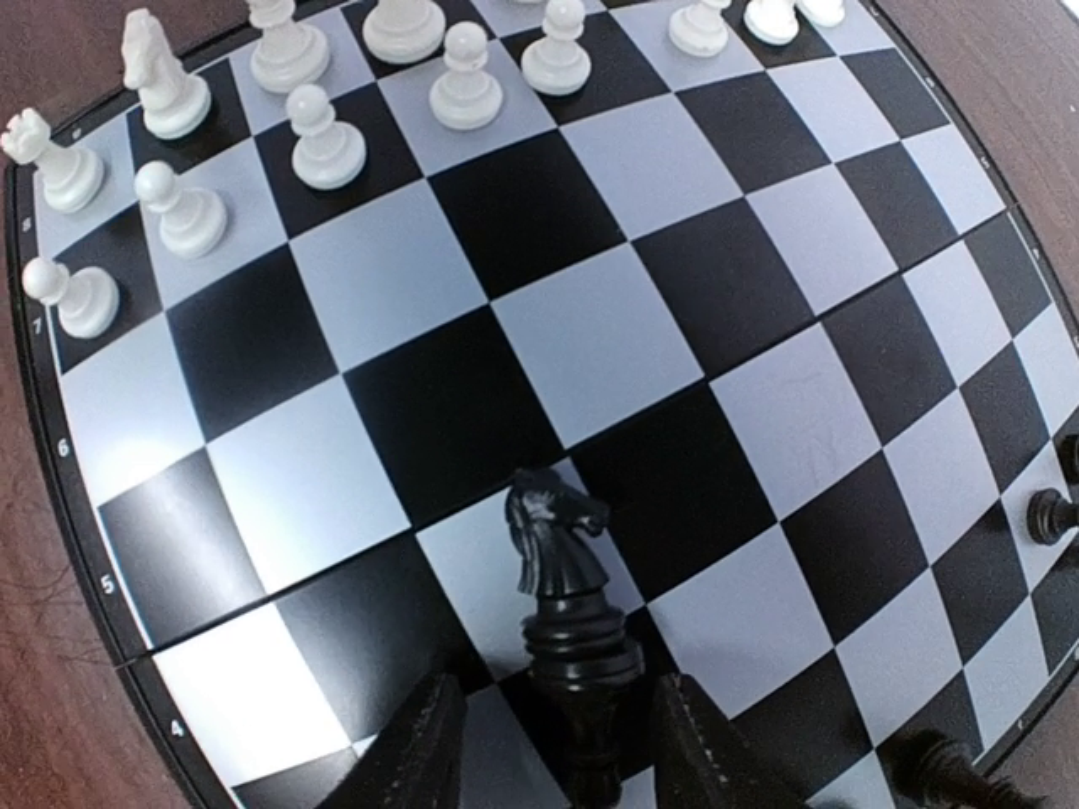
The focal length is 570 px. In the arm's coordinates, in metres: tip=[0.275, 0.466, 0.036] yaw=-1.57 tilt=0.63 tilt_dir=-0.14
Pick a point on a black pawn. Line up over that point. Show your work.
Black pawn: pixel (934, 771)
Going straight down, the gripper lands at: (556, 706)
Gap right in the picture ≈ 0.090 m
Gap up in the picture ≈ -0.033 m
Picture right, in the arm's axes = (cos(yaw), sin(yaw)) = (cos(-1.57), sin(-1.57)) = (0.001, -1.000)
Picture up, in the arm's axes = (-sin(yaw), cos(yaw)) = (1.000, 0.001)
Move = gap right × picture right + gap up × picture up = 0.090 × (0.001, -1.000) + (-0.033) × (1.000, 0.001) = (-0.033, -0.090) m
New position = tip + move = (0.275, 0.466) + (-0.033, -0.090) = (0.242, 0.376) m
Length of the move = √((-0.033)² + (-0.090)²) = 0.096 m
Lined up before the move (within 0.02 m)? 0.096 ≥ 0.02, so no
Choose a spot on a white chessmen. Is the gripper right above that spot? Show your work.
White chessmen: pixel (73, 172)
Going straight down, the gripper lands at: (556, 706)
Gap right in the picture ≈ -0.114 m
Gap up in the picture ≈ 0.108 m
Picture right, in the arm's axes = (cos(yaw), sin(yaw)) = (cos(-1.57), sin(-1.57)) = (0.001, -1.000)
Picture up, in the arm's axes = (-sin(yaw), cos(yaw)) = (1.000, 0.001)
Move = gap right × picture right + gap up × picture up = -0.114 × (0.001, -1.000) + 0.108 × (1.000, 0.001) = (0.108, 0.114) m
New position = tip + move = (0.275, 0.466) + (0.108, 0.114) = (0.383, 0.580) m
Length of the move = √(0.108² + 0.114²) = 0.157 m
Lined up (within 0.02 m)? 0.157 ≥ 0.02, so no
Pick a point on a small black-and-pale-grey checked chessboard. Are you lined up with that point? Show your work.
Small black-and-pale-grey checked chessboard: pixel (735, 287)
Going straight down, the gripper lands at: (556, 706)
Gap right in the picture ≈ 0.040 m
Gap up in the picture ≈ 0.081 m
Picture right, in the arm's axes = (cos(yaw), sin(yaw)) = (cos(-1.57), sin(-1.57)) = (0.001, -1.000)
Picture up, in the arm's axes = (-sin(yaw), cos(yaw)) = (1.000, 0.001)
Move = gap right × picture right + gap up × picture up = 0.040 × (0.001, -1.000) + 0.081 × (1.000, 0.001) = (0.081, -0.040) m
New position = tip + move = (0.275, 0.466) + (0.081, -0.040) = (0.356, 0.426) m
Length of the move = √(0.081² + (-0.040)²) = 0.090 m
Lined up (within 0.02 m)? 0.090 ≥ 0.02, so no
